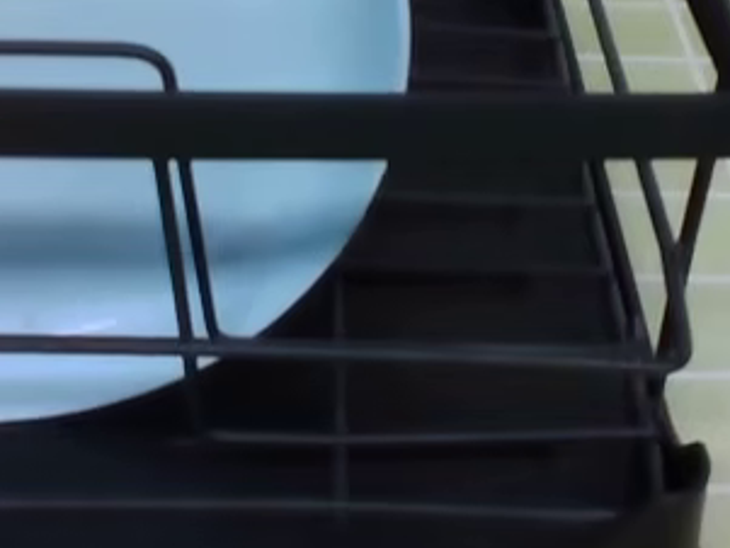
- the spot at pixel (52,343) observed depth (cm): 28.0
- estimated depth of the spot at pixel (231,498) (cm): 30.8
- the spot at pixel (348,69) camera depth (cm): 30.1
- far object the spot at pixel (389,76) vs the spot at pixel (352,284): spot at pixel (352,284)
